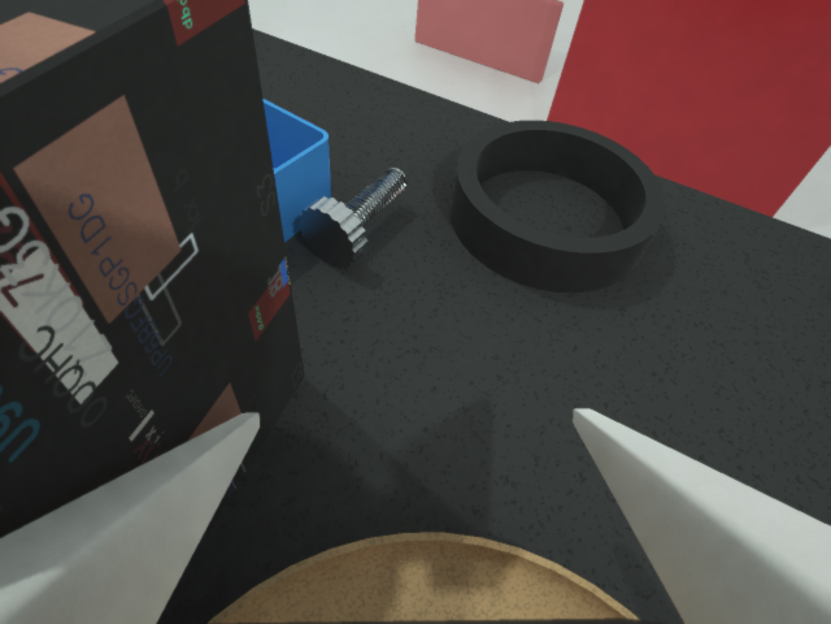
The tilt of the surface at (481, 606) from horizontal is 22°.
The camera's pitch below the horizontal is 51°.
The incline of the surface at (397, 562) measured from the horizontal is 42°.
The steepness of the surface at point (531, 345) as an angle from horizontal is 0°.
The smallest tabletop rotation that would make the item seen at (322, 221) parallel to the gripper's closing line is 56°.
